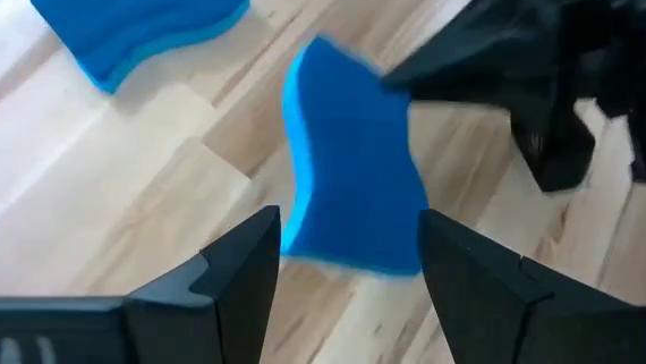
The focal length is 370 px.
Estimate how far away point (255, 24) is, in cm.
23.9
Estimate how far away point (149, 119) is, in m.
0.213
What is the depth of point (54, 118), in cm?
20.3
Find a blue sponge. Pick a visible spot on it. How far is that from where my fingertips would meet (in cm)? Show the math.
Where the fingertips would meet: pixel (357, 227), depth ≈ 11.0 cm
Blue sponge: pixel (339, 135), depth ≈ 17.3 cm
Forward = object depth - fingertip depth = 17.3 - 11.0 = 6.3 cm
Right of the fingertips ≈ -0.2 cm
Down from the fingertips ≈ -3.2 cm
Total distance = sqrt(forward^2 + right^2 + down^2) = sqrt(6.3^2 + (-0.2)^2 + (-3.2)^2) = 7.1 cm
